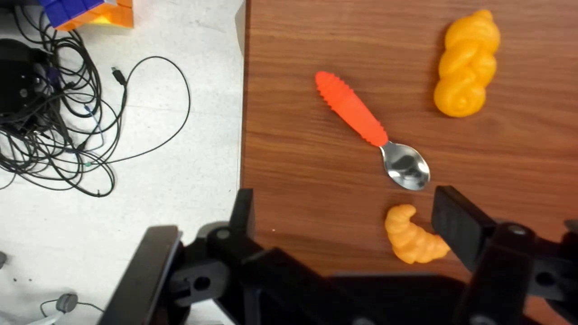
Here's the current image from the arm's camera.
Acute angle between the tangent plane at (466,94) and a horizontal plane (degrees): 7
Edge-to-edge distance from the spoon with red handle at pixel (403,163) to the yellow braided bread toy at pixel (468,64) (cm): 4
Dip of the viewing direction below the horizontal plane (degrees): 73
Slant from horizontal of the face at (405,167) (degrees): 9
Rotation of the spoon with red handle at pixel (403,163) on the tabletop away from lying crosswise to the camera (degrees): 43
